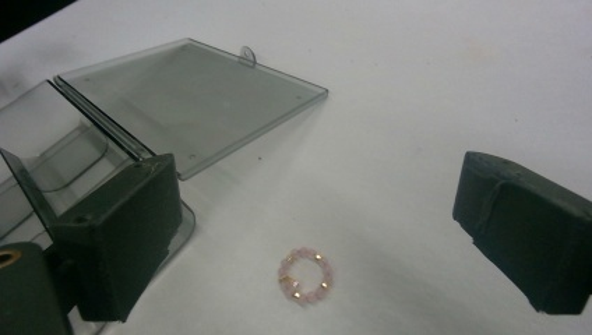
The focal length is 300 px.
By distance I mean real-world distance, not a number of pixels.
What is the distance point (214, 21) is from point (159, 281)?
10.83 inches

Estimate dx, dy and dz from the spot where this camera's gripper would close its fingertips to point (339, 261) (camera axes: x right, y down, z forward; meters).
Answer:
(0.013, 0.040, 0.038)

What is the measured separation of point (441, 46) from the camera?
227mm

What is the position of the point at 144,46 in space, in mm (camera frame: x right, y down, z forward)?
(-164, -131, 329)

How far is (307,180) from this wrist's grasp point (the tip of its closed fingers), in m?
0.070

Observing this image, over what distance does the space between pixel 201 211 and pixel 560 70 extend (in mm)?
241

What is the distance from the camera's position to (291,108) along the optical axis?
223 millimetres

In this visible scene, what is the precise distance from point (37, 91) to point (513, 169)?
30.3cm

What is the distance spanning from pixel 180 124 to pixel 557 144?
244 millimetres

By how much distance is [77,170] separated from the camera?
9.07 inches

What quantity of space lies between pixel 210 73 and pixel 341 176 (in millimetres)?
165

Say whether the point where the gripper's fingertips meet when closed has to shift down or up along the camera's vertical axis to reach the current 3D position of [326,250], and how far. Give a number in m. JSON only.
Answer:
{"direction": "down", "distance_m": 0.036}

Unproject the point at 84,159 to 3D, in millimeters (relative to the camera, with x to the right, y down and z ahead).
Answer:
(-166, -6, 237)

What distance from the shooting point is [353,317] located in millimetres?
135

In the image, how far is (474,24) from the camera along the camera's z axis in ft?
0.768

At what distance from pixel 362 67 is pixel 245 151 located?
0.363 feet

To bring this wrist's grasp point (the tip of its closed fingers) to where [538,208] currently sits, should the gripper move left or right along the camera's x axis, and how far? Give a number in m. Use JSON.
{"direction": "right", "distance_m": 0.044}

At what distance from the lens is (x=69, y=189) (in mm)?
221

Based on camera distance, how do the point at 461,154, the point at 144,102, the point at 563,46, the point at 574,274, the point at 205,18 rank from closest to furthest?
1. the point at 574,274
2. the point at 461,154
3. the point at 563,46
4. the point at 144,102
5. the point at 205,18

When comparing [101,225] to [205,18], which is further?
[205,18]

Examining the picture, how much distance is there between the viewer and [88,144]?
247 millimetres

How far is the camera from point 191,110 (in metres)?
0.246

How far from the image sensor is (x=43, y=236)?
0.654 feet

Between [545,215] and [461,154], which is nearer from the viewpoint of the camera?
[545,215]

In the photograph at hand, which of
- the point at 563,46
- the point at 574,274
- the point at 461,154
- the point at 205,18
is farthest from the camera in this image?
the point at 205,18

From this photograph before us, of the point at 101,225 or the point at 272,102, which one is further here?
the point at 272,102

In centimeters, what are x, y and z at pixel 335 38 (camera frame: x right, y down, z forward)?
(3.5, -11.2, 26.2)
